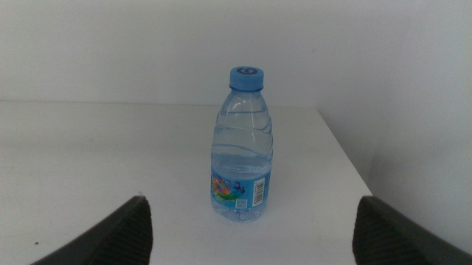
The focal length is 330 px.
Q: What forward distance along the tool axis separates the fingertips from the bottle (centimetres)?
A: 20.2cm.
